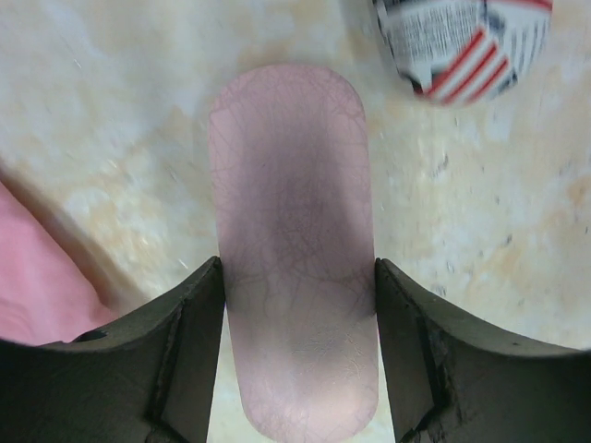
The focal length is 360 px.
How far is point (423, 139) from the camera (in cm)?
16.2
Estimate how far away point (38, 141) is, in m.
0.15
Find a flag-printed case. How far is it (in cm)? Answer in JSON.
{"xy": [462, 46], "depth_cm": 12.0}
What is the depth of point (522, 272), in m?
0.18
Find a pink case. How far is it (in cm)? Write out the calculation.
Location: (295, 185)
Edges: (221, 261), (373, 247)
Size in the image = sqrt((373 - 221)**2 + (261 - 247)**2) = 153 px
True size ~ 6.2 cm
Distance = focal length * true size / size in the image = 360 * 6.2 / 153 = 14.6 cm
